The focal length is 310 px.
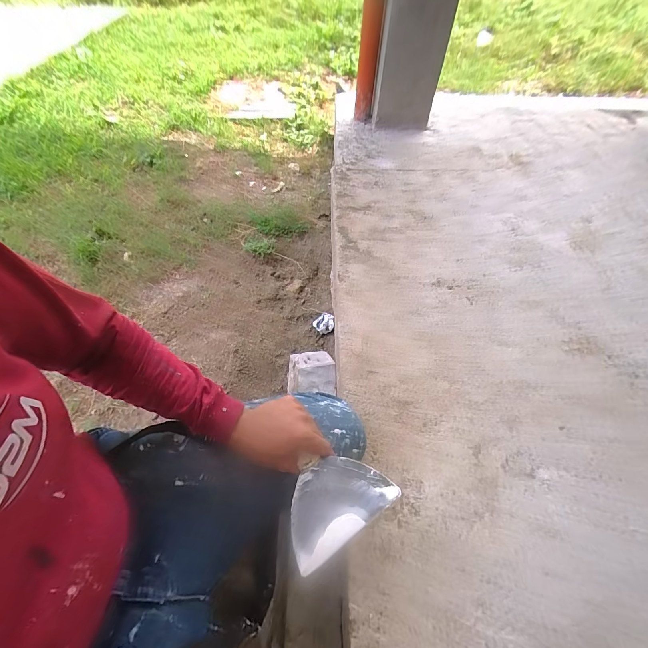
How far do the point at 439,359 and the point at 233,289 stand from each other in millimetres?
666

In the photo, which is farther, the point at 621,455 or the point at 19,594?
the point at 621,455

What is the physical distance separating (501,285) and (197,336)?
0.888 meters

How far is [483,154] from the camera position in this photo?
1.417m

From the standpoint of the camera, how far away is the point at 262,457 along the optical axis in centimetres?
41.2

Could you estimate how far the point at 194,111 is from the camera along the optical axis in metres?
1.690

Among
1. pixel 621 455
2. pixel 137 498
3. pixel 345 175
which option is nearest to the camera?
pixel 137 498

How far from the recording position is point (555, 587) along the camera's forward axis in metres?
0.474

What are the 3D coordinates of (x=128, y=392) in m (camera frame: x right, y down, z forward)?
(-0.253, 0.089, 0.401)

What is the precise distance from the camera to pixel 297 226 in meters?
1.256

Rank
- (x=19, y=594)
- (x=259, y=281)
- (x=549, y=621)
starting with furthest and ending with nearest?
1. (x=259, y=281)
2. (x=549, y=621)
3. (x=19, y=594)

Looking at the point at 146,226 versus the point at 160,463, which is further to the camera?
the point at 146,226

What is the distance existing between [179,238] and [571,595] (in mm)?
1376

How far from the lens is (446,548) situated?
0.503 m

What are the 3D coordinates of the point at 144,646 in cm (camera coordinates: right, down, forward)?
(-18.7, 33.5, 32.2)

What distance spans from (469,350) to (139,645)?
2.386ft

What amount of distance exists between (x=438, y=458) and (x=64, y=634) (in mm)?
542

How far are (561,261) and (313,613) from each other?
109.6 cm

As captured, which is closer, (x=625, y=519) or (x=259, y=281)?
(x=625, y=519)

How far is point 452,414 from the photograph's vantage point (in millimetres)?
640

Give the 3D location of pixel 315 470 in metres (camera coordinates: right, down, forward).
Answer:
(-0.011, 0.197, 0.416)

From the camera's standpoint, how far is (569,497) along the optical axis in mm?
551

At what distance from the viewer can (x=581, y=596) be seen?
468 mm
